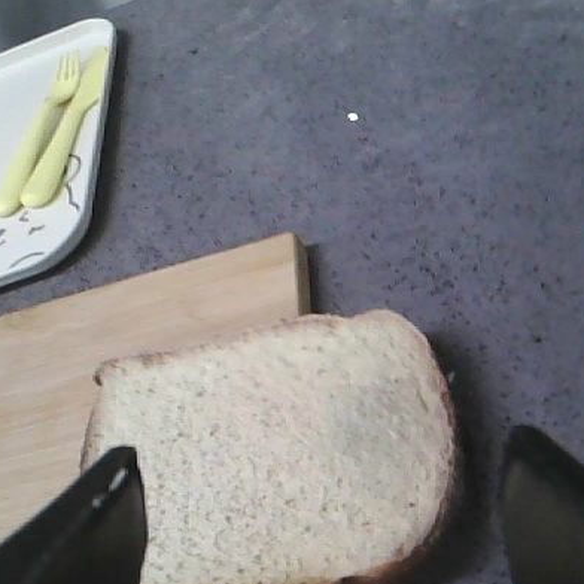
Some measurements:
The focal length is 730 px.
fingertip advance needed to reach the bread:
11.4 cm
left or right from the fingertips to the bread:
left
